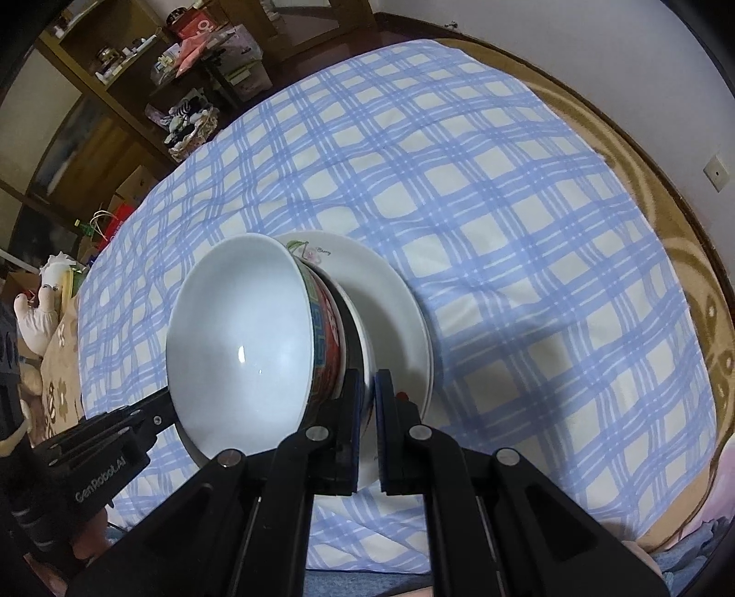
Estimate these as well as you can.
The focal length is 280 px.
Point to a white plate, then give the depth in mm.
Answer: 391,294, 168 millimeters
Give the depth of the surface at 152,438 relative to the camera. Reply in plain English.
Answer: 97 millimeters.
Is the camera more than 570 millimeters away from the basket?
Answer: Yes.
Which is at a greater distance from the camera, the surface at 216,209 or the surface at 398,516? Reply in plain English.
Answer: The surface at 216,209 lies farther out.
